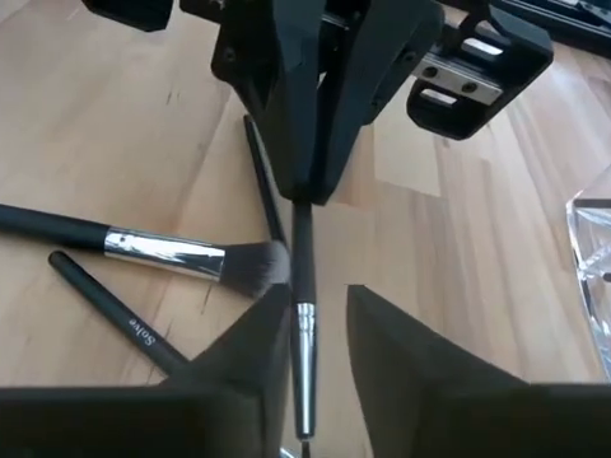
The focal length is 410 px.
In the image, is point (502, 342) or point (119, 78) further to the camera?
point (119, 78)

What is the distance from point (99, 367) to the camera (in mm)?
134

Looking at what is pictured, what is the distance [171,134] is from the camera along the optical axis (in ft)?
0.693

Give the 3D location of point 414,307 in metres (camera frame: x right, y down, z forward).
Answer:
(0.049, 0.035, 0.188)

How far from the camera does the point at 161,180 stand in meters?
0.191

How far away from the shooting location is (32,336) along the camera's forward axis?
13.3 cm

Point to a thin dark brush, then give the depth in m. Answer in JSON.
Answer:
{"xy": [121, 318], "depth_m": 0.139}

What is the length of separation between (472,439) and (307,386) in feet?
0.142

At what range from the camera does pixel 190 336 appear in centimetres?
14.9

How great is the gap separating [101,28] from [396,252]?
22.6 cm

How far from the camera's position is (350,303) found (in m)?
0.104

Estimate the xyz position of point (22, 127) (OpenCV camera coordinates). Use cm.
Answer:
(-13.4, -4.8, 18.6)

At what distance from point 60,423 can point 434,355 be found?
0.182 feet

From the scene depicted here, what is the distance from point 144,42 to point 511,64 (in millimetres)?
209

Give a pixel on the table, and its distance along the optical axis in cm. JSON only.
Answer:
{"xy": [32, 115], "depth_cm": 19.3}

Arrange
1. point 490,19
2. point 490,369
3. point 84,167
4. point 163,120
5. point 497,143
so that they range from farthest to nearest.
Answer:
point 497,143, point 163,120, point 84,167, point 490,19, point 490,369

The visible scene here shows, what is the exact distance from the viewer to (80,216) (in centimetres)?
16.7

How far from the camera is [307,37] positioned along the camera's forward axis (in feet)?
0.421
